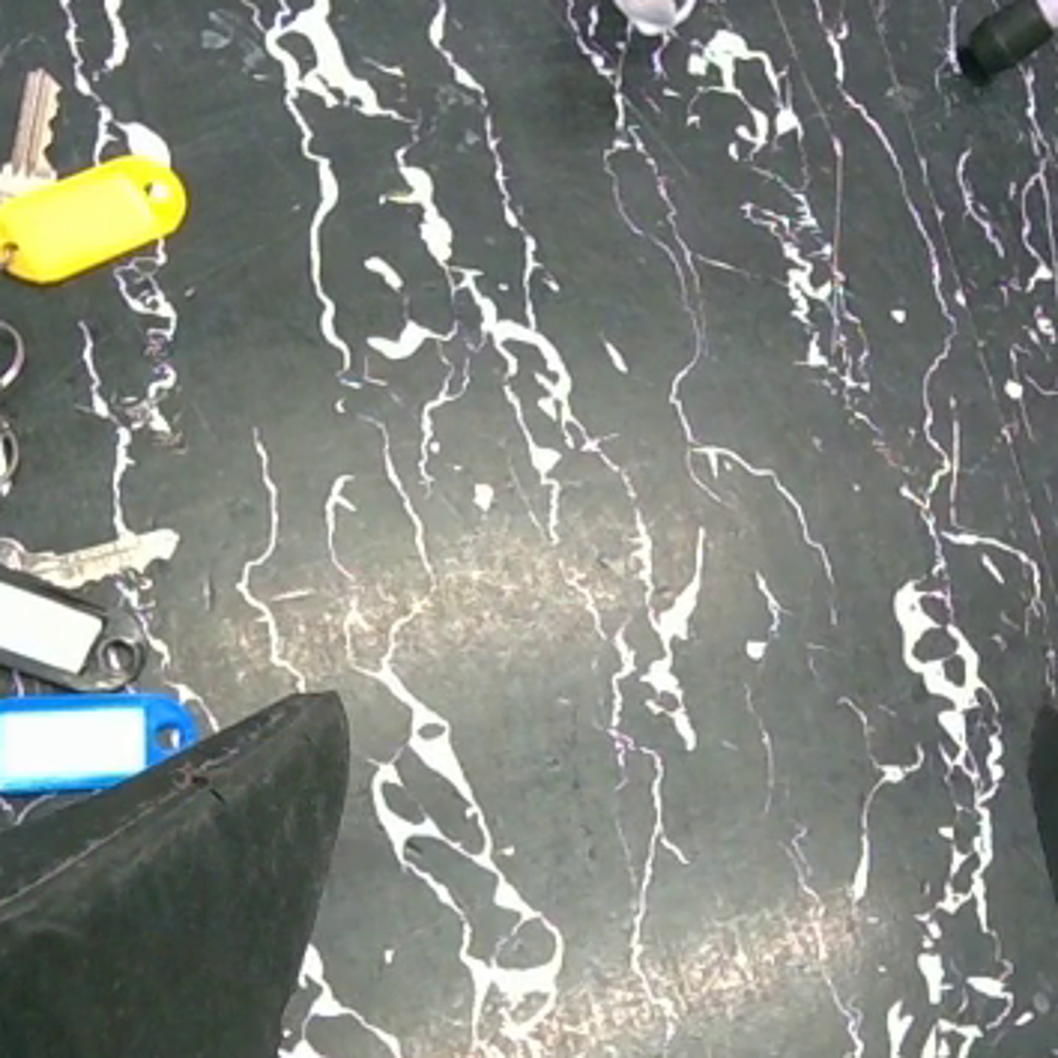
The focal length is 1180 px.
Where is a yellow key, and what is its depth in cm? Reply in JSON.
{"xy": [115, 207], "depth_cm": 29.6}
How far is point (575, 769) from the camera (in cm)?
32.0
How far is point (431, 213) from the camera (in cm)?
33.3
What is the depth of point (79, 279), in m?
0.294
